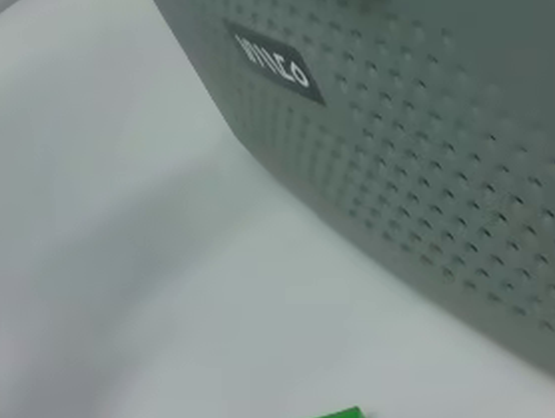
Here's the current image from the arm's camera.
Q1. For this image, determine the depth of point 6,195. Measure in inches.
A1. Close to 23.9 inches.

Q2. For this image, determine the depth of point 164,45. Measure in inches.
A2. Close to 25.8 inches.

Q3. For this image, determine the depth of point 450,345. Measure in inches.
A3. Close to 16.0 inches.

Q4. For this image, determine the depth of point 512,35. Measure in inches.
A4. Close to 9.7 inches.

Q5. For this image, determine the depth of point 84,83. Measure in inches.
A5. Close to 26.0 inches.

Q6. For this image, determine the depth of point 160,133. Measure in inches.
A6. Close to 23.1 inches.

